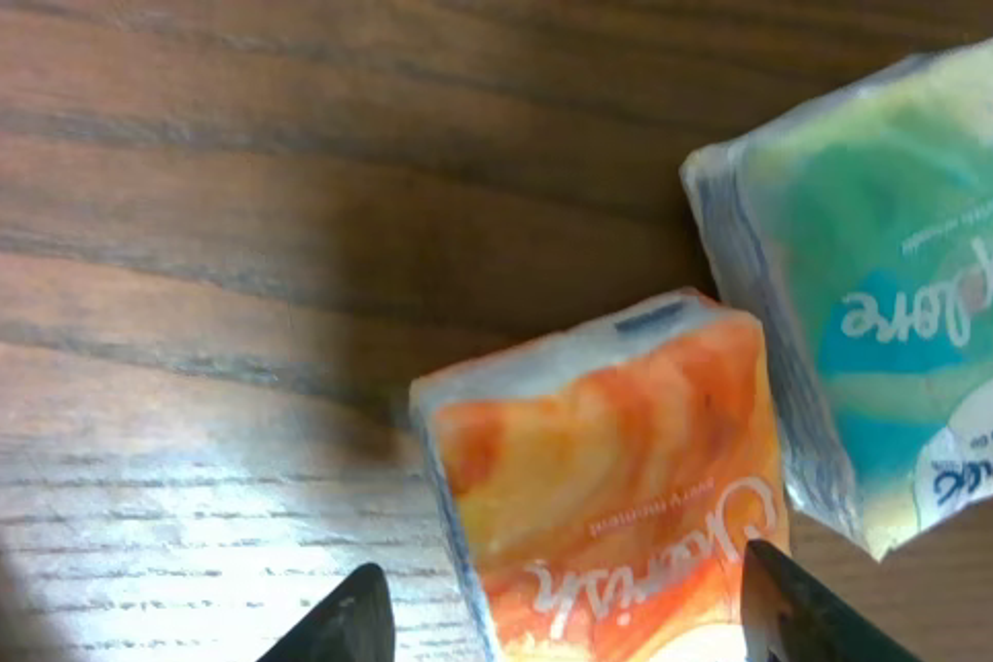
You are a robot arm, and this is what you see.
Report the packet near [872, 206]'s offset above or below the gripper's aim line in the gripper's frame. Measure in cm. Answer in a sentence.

Aligning the fingers with the packet near [872, 206], as seen in the wrist camera, takes a vertical move of 5.2 centimetres up.

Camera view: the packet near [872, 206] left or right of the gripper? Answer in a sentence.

The lateral correction needed for the packet near [872, 206] is to the right.

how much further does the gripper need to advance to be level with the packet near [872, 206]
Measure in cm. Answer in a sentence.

Ignoring sideways offset, the packet near [872, 206] is ahead of the fingertips along the gripper's axis by 2.8 centimetres.

